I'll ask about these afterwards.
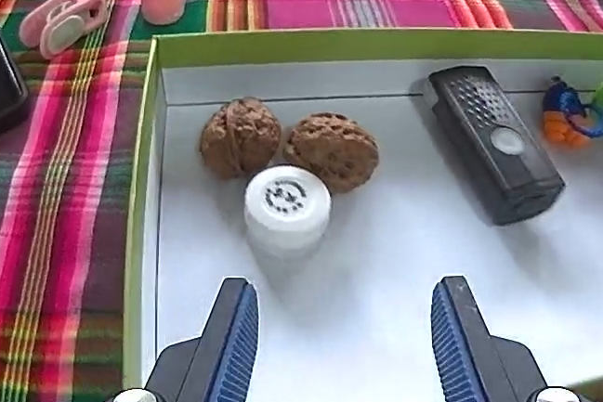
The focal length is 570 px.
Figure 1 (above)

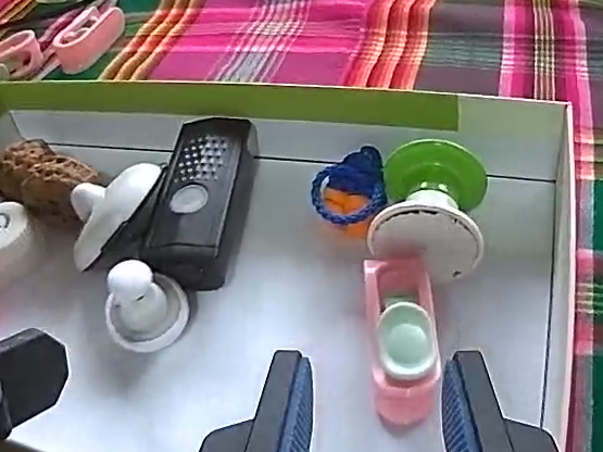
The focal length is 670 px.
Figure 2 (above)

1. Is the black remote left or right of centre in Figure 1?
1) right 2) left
1
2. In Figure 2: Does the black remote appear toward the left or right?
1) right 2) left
2
